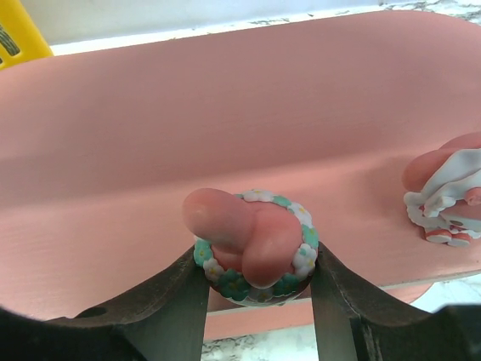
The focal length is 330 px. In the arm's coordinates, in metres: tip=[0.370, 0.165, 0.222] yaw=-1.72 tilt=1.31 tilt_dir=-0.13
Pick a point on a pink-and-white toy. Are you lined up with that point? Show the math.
Pink-and-white toy: pixel (476, 191)
Going straight down, the gripper lands at: (260, 250)
Gap right in the picture ≈ 0.077 m
Gap up in the picture ≈ 0.006 m
Picture right, in the arm's axes = (cos(yaw), sin(yaw)) = (cos(-1.72), sin(-1.72)) = (-0.149, -0.989)
Picture up, in the arm's axes = (-sin(yaw), cos(yaw)) = (0.989, -0.149)
Move = gap right * picture right + gap up * picture up = 0.077 * (-0.149, -0.989) + 0.006 * (0.989, -0.149) = (-0.006, -0.077) m
Goal = tip + move = (0.370, 0.165) + (-0.006, -0.077) = (0.364, 0.088) m
Distance to move = sqrt((-0.006)^2 + (-0.077)^2) = 0.077 m
Lined up (within 0.02 m)? 0.077 >= 0.02, so no
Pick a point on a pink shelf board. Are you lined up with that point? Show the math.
Pink shelf board: pixel (297, 102)
Going straight down, the gripper lands at: (260, 250)
Gap right in the picture ≈ 0.021 m
Gap up in the picture ≈ 0.092 m
Picture right, in the arm's axes = (cos(yaw), sin(yaw)) = (cos(-1.72), sin(-1.72)) = (-0.149, -0.989)
Picture up, in the arm's axes = (-sin(yaw), cos(yaw)) = (0.989, -0.149)
Move = gap right * picture right + gap up * picture up = 0.021 * (-0.149, -0.989) + 0.092 * (0.989, -0.149) = (0.088, -0.034) m
Goal = tip + move = (0.370, 0.165) + (0.088, -0.034) = (0.458, 0.131) m
Distance to move = sqrt(0.088^2 + (-0.034)^2) = 0.094 m
Lined up (within 0.02 m)? 0.094 >= 0.02, so no
